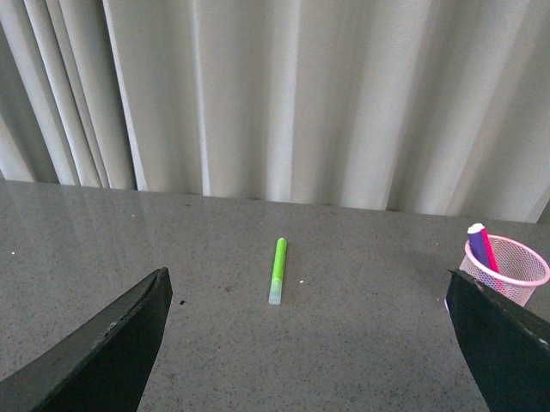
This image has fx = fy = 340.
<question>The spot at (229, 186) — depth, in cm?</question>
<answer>approximately 68.3 centimeters</answer>
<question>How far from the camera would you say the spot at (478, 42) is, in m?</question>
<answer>approximately 0.519 meters</answer>
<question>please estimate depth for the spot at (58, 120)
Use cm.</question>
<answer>approximately 62.6 centimeters</answer>
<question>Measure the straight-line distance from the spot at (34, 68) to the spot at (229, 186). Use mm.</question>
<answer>approximately 382 millimeters</answer>
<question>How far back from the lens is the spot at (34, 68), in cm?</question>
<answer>approximately 56.8 centimeters</answer>
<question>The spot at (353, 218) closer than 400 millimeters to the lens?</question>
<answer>no</answer>
